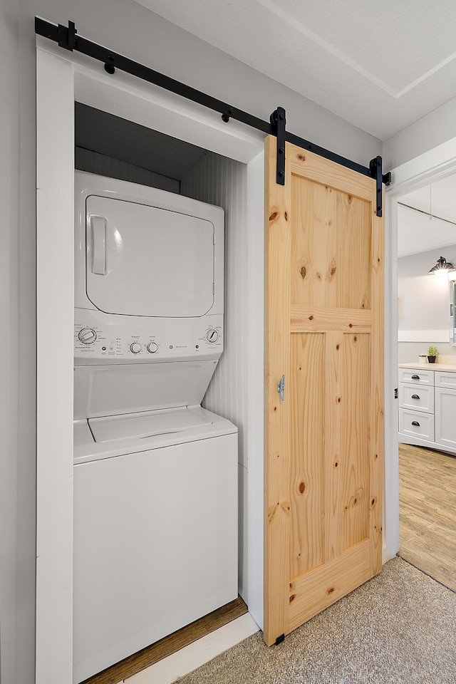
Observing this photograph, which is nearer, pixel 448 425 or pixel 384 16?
pixel 384 16

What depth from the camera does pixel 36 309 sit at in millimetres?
1015

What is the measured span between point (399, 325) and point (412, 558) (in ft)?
11.5

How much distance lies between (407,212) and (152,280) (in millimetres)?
2763

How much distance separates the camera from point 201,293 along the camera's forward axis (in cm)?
164

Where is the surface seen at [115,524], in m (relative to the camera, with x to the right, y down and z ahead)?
(-0.42, 0.68, 1.26)

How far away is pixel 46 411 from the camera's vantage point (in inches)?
40.0

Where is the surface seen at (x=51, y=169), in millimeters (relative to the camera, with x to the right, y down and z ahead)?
(-525, -514, 1009)

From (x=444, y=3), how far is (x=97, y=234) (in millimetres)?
1448

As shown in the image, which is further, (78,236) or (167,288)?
(167,288)

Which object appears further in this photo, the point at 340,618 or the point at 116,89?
the point at 340,618

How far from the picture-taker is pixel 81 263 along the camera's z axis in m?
1.31

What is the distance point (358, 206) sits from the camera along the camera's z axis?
5.64ft

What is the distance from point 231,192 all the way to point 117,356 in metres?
1.01

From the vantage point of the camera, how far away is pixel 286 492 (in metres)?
1.44

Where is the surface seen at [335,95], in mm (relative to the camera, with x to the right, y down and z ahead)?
(503, -1147, 1579)

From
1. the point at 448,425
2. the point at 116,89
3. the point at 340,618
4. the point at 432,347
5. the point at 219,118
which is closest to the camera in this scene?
the point at 116,89

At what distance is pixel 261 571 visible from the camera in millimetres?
1463

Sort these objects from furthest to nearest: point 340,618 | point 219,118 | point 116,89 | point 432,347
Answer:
1. point 432,347
2. point 340,618
3. point 219,118
4. point 116,89

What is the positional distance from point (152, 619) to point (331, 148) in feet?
7.40

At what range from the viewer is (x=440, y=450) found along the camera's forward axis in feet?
12.2

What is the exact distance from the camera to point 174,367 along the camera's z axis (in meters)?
1.63

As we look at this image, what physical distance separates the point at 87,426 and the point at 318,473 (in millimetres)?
1058
